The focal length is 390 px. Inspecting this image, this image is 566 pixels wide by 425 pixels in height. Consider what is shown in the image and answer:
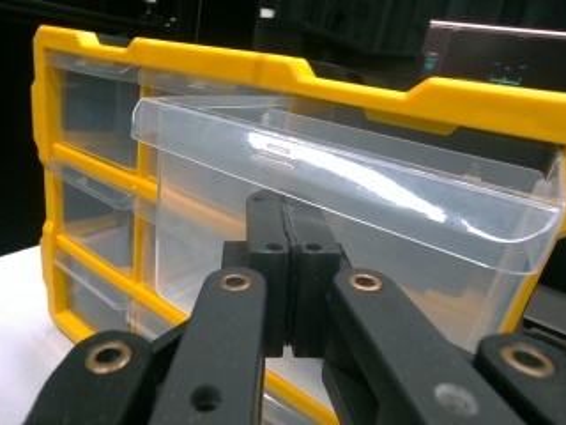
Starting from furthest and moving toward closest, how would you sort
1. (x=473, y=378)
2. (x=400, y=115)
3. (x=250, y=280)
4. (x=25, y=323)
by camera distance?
(x=25, y=323) > (x=400, y=115) > (x=250, y=280) > (x=473, y=378)

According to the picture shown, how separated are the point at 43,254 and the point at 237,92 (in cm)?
30.2

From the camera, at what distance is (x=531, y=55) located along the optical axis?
1366 mm

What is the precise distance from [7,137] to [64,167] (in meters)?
0.90

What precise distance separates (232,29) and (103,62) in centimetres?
141.9

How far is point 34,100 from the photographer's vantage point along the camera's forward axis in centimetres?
33.0

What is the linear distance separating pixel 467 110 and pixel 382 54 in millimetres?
1910

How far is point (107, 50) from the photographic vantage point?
267mm

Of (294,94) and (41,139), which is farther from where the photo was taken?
(41,139)

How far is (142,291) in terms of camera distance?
31.5 cm

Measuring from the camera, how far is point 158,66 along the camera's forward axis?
0.24m

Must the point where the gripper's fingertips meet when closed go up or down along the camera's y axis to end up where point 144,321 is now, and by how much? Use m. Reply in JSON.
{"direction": "down", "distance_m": 0.085}

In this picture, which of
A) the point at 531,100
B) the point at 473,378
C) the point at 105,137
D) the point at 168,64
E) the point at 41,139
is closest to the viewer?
the point at 473,378

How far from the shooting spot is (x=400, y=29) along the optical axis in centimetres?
184.4

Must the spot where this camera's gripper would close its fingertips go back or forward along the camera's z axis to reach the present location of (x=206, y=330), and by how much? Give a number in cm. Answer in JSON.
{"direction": "back", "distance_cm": 5.2}

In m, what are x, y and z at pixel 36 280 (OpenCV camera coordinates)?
(-0.328, 0.091, 0.481)

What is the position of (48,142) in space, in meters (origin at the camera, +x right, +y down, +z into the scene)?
(-0.216, -0.065, 0.335)

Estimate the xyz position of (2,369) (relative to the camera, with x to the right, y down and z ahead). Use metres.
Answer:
(-0.274, 0.153, 0.349)

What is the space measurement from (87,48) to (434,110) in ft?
0.82

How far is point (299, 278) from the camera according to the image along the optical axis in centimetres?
8.4

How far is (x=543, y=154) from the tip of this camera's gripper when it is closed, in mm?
115

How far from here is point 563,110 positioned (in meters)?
0.14

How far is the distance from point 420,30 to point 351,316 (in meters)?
2.02

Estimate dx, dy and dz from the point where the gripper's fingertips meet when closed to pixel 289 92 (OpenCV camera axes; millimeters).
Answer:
(5, -69, 88)

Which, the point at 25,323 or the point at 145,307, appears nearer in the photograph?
the point at 145,307

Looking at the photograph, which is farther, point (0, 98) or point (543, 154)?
point (0, 98)

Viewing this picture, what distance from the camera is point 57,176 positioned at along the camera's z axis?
0.34m
